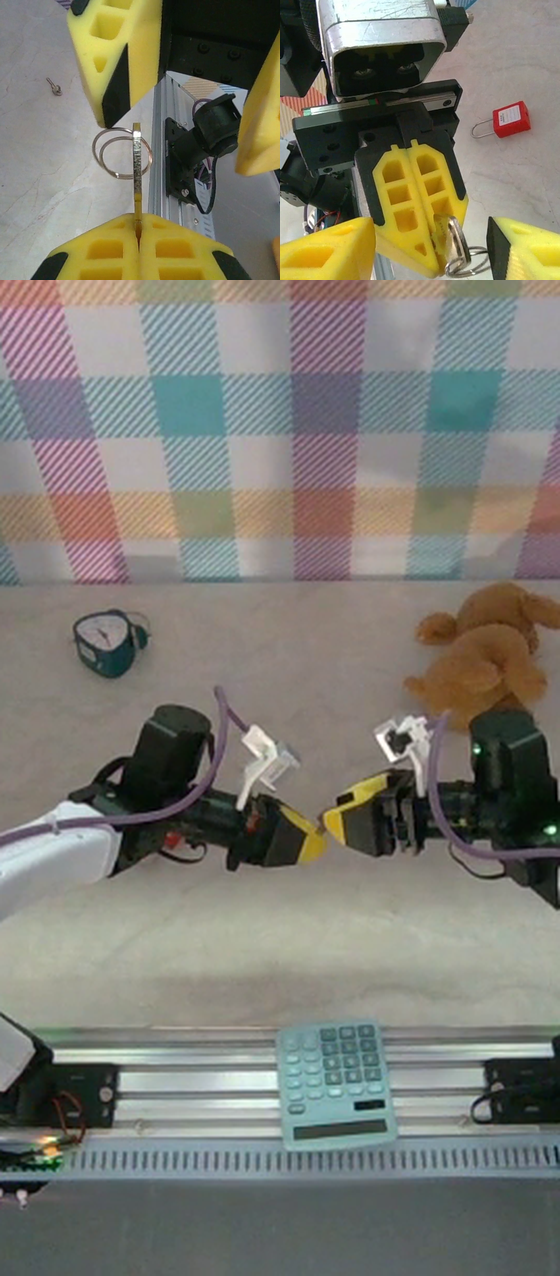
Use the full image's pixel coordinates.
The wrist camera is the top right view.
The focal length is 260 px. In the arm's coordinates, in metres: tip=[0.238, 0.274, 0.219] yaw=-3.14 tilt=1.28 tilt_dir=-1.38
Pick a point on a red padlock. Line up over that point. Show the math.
Red padlock: pixel (511, 121)
Where the gripper would land: (454, 245)
Offset right in the image ≈ 0.012 m
Offset up in the image ≈ 0.213 m
Image right, in the arm's axes = (cos(yaw), sin(yaw)) = (cos(-3.14), sin(-3.14)) = (-1.000, -0.002)
Image up, in the arm's axes = (-sin(yaw), cos(yaw)) = (0.002, -1.000)
Move = offset right · image right + offset up · image up = 0.012 · (-1.000, -0.002) + 0.213 · (0.002, -1.000) = (-0.012, -0.213) m
New position = tip + move = (0.238, 0.274) + (-0.012, -0.213) = (0.226, 0.061) m
Distance to move = √((-0.012)² + (-0.213)²) = 0.213 m
Lined up already (within 0.02 m)? 0.213 ≥ 0.02, so no
